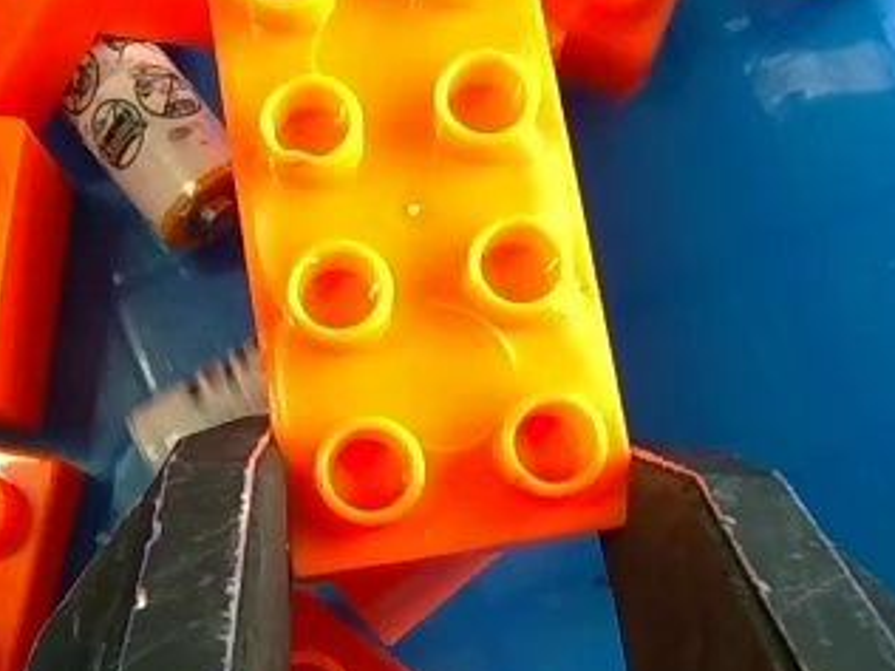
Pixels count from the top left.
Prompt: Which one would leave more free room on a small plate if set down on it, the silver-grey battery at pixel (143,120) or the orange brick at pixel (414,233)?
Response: the silver-grey battery

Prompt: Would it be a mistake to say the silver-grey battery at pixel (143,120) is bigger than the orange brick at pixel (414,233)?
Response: yes

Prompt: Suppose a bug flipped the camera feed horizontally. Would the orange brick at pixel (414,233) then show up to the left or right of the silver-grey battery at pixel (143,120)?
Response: left

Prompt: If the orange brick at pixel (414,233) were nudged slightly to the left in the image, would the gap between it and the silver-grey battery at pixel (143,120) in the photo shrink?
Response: yes

